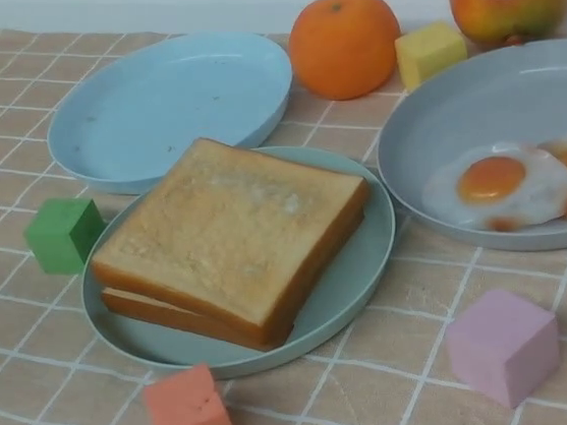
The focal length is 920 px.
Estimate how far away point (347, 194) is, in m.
0.503
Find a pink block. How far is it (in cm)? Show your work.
Pixel: (504, 345)
Opposite edges: (455, 320), (553, 372)
Span in pixels = √((553 − 455)² + (372 − 320)²) = 111 px
Physical span ≈ 5.1 cm
Depth = focal length × physical span ÷ span in pixels = 920 × 5.1 ÷ 111 = 42.3 cm
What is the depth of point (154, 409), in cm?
43.2
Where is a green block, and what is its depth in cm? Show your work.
Pixel: (65, 228)
Opposite edges: (43, 271), (81, 198)
Span in pixels = √((81 − 43)² + (271 − 198)²) = 82 px
Physical span ≈ 5.3 cm
Depth = focal length × physical span ÷ span in pixels = 920 × 5.3 ÷ 82 = 59.5 cm
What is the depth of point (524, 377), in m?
0.414
